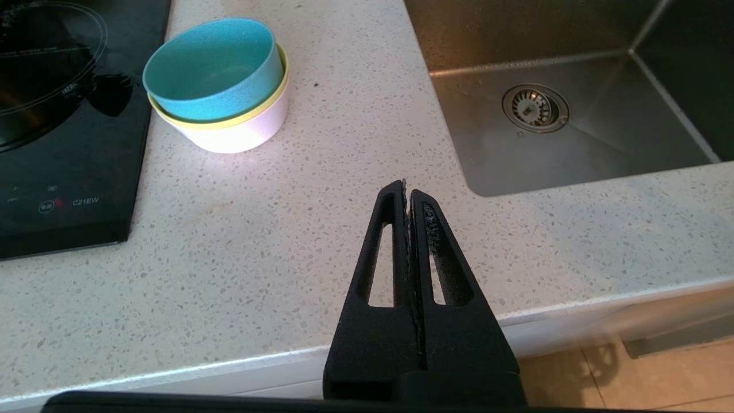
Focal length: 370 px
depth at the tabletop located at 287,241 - 12 in
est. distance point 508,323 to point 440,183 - 5 in
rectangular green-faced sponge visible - NO
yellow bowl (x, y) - 252,115
